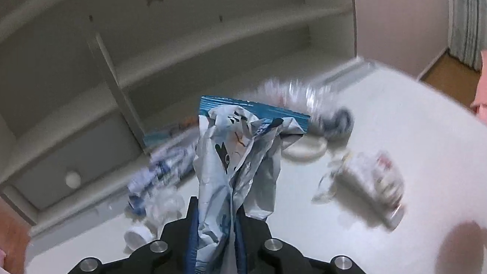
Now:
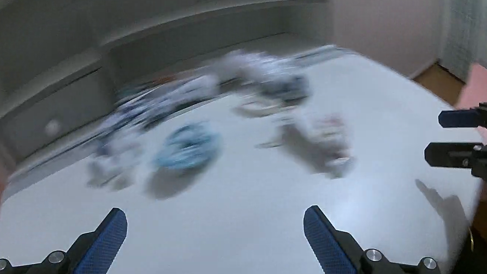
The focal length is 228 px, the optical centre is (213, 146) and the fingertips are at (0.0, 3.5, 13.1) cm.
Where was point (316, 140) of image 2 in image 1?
[370, 190]
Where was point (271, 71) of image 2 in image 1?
[312, 106]
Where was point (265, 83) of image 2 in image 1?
[307, 122]
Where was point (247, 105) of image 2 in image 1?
[291, 150]
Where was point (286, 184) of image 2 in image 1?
[346, 244]
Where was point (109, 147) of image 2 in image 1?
[144, 207]
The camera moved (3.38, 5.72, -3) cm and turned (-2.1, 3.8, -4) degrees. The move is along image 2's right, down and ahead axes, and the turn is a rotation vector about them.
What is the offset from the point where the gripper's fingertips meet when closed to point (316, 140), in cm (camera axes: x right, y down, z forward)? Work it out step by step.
In image 1: (370, 190)
Lens distortion: too large to triangulate
Depth ≈ 23.5 cm
Right of the camera ≈ 11.5 cm
Down from the camera ≈ -0.7 cm
Offset = (right, down, depth) − fingertips = (11.5, -0.7, 23.5) − (0.0, 3.5, 13.1) = (11.5, -4.2, 10.4) cm
Between the fingers? no
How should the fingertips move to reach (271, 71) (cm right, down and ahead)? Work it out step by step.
In image 1: (312, 106)
Lens distortion: too large to triangulate
Depth ≈ 32.7 cm
Right of the camera ≈ 8.9 cm
Down from the camera ≈ -11.4 cm
Offset = (right, down, depth) − fingertips = (8.9, -11.4, 32.7) − (0.0, 3.5, 13.1) = (8.9, -14.9, 19.6) cm
Between the fingers? no
